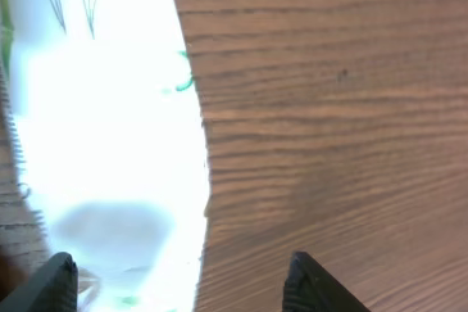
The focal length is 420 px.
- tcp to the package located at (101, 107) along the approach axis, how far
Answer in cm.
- Around 3.7 centimeters forward.
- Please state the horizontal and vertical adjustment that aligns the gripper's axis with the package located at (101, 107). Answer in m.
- In the tool frame, pointing the fingers straight at the package located at (101, 107) calls for a shift of 0.019 meters to the left and 0.026 meters up.
